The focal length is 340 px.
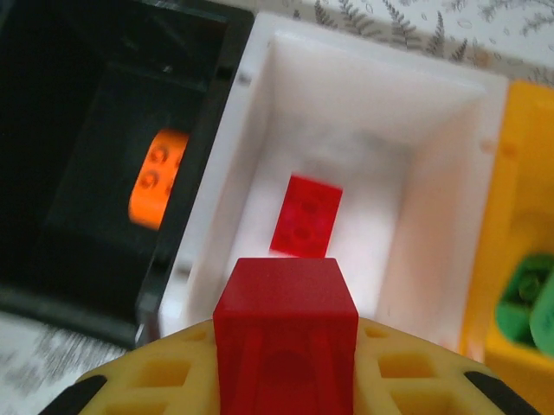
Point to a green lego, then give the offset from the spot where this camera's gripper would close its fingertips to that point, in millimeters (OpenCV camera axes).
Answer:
[528,304], offset (141, 20, 97)

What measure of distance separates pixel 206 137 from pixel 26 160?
12.3 cm

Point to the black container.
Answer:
(52, 286)

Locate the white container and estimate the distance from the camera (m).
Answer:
[437, 165], 0.177 m

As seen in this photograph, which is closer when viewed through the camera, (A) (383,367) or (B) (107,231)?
(A) (383,367)

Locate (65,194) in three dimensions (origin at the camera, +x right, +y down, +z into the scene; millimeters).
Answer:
(-140, -9, 219)

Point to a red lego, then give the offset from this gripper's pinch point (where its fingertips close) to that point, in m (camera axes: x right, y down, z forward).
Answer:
(286,303), offset (0.000, -0.016, -0.024)

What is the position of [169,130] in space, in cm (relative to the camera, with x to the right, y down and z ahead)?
(-6.9, -4.8, 21.1)

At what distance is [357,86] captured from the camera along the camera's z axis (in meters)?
0.188

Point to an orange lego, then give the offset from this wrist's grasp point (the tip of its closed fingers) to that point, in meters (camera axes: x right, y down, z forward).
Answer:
(157, 177), offset (-0.074, -0.053, 0.108)

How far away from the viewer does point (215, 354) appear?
0.070 meters

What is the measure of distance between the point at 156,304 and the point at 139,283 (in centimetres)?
8.2

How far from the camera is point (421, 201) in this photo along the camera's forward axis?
0.607 ft

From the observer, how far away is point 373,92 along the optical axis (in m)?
0.189

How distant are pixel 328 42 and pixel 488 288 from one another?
129 mm

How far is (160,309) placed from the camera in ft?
0.457

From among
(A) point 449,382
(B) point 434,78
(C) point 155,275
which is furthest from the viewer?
(B) point 434,78

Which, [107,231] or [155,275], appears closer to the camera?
[155,275]

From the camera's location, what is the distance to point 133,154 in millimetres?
224

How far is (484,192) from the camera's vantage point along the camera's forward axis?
142 millimetres

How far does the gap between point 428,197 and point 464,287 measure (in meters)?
0.055

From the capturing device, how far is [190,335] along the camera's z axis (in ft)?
0.263

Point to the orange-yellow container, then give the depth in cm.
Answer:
(511, 173), 14.4 cm
